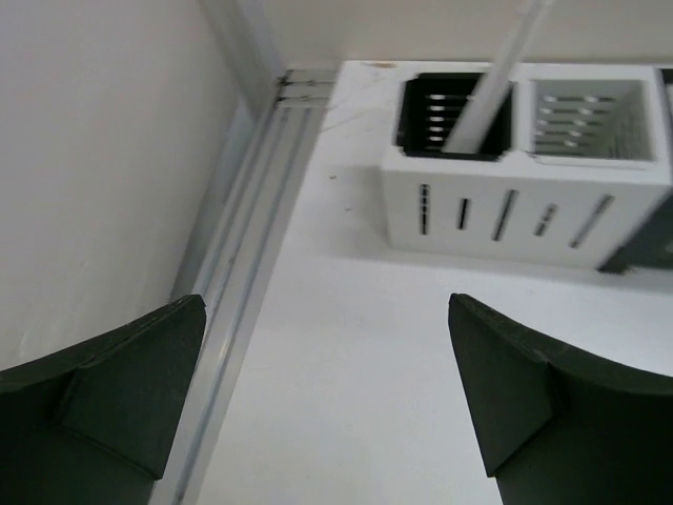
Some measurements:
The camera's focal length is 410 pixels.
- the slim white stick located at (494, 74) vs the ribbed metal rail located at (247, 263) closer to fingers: The slim white stick
